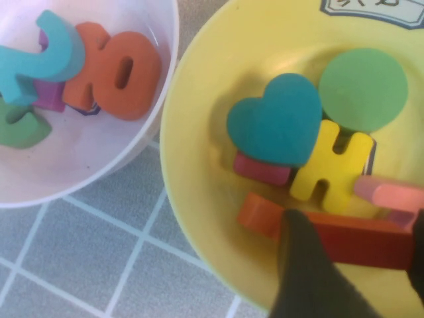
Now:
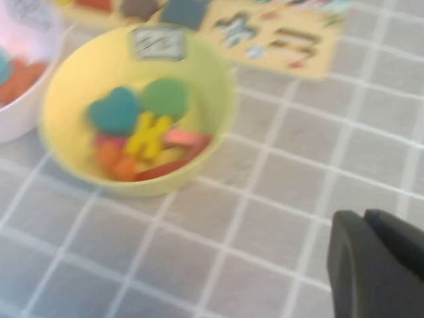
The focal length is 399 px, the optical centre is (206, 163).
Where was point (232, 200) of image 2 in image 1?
out of view
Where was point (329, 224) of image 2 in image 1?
out of view
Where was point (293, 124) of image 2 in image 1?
out of view
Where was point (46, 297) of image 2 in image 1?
out of view
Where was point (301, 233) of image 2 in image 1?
out of view
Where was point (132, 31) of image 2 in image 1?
out of view
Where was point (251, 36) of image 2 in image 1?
out of view
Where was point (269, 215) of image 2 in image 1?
out of view
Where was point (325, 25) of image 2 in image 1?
out of view
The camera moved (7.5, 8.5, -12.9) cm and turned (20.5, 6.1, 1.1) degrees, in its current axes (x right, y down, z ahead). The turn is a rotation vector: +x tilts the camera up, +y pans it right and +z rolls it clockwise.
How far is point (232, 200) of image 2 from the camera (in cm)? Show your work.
Match in image 1: out of view, so can't triangulate
Depth ≈ 26.7 cm
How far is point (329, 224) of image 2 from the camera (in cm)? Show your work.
Match in image 1: out of view, so can't triangulate
Depth ≈ 25.7 cm
